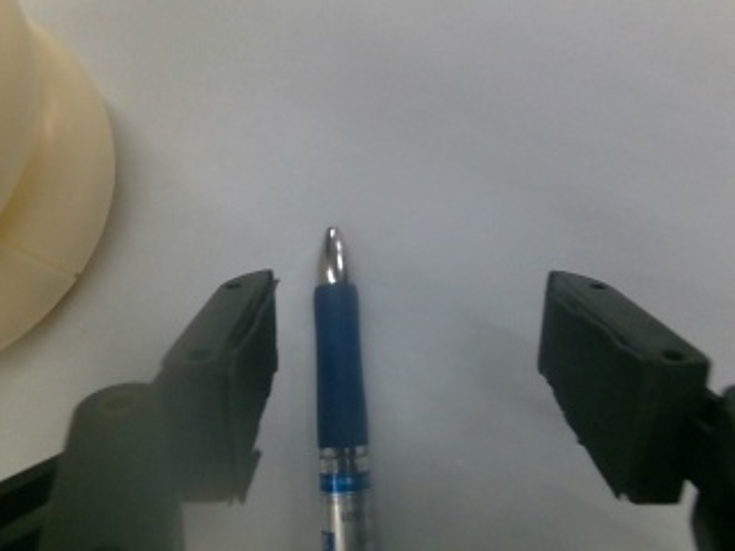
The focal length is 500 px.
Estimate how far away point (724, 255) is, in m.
0.13
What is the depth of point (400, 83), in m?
0.15
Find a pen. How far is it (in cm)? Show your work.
Position in the image: (343, 425)
Edge pixels: (318, 390), (362, 388)
Span in the image = sqrt((362 - 318)^2 + (390 - 388)^2) = 44 px
Actual span ≈ 1.0 cm
Depth = focal length * actual span / span in the image = 500 * 1.0 / 44 = 11.4 cm
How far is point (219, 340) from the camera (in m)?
0.07
